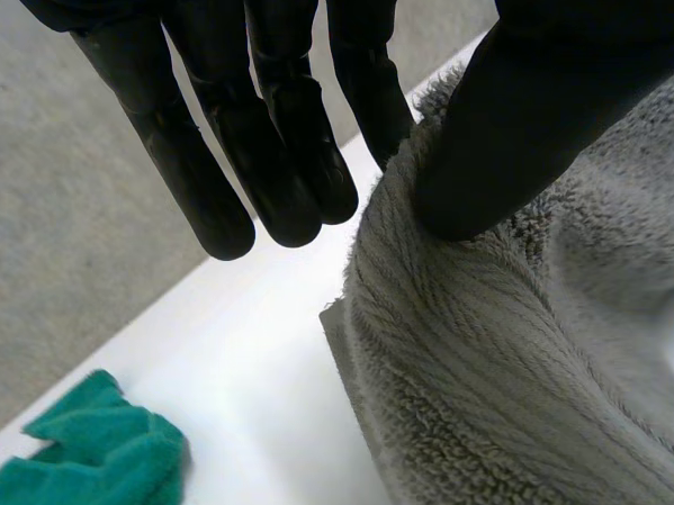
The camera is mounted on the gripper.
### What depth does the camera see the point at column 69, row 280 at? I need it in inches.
It's about 23.2 inches away.

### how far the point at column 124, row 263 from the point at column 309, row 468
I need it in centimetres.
Around 45.5 centimetres, point to point.

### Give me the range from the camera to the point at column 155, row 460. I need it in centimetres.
30.2 centimetres.

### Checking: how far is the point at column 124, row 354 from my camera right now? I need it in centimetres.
Its depth is about 56.1 centimetres.

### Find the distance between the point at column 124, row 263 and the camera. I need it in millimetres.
The camera is 622 millimetres from the point at column 124, row 263.

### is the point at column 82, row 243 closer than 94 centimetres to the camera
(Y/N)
Y

